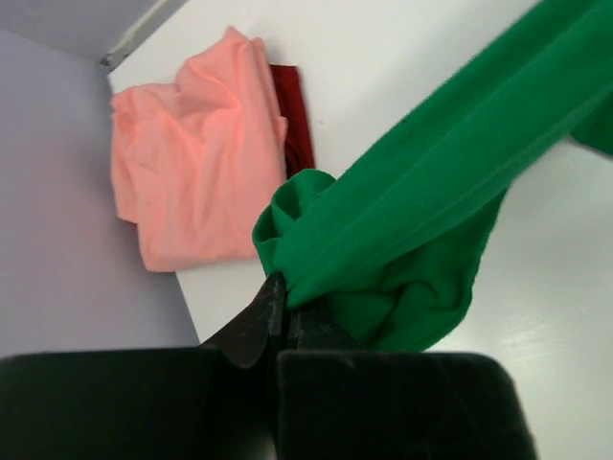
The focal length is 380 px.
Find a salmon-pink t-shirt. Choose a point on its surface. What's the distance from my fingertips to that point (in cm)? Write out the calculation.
Where the fingertips would meet: at (294, 276), depth ~ 14.9 cm
Salmon-pink t-shirt: at (191, 172), depth ~ 44.3 cm
Ahead = object depth - fingertip depth = 44.3 - 14.9 = 29.4 cm
Right of the fingertips ~ -13.4 cm
Down from the fingertips ~ -9.0 cm
Distance = sqrt(ahead**2 + right**2 + down**2) = sqrt(29.4**2 + (-13.4)**2 + (-9.0)**2) = 33.5 cm
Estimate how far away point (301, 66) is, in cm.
42.4
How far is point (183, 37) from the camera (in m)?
0.495
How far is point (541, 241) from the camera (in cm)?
33.1
